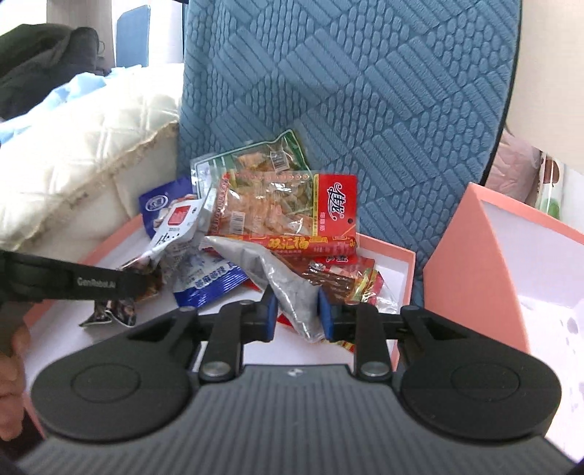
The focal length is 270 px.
Question: Could you check if the spot at pixel 339,306 is closer to the camera than 2 inches? True or false?
Answer: False

Question: Tell me the distance from the camera to the spot at pixel 78,128. Answer in inches. Tell me briefly.
Answer: Approximately 9.7 inches.

Question: From where this photo was taken, how far away is the spot at pixel 355,116 in inches? Answer in a sentence.
Answer: The camera is 10.2 inches from the spot at pixel 355,116.

Question: Compute the depth of the spot at pixel 185,95 in camera coordinates. Answer in inches. Tell me briefly.
Answer: Roughly 12.6 inches from the viewpoint.

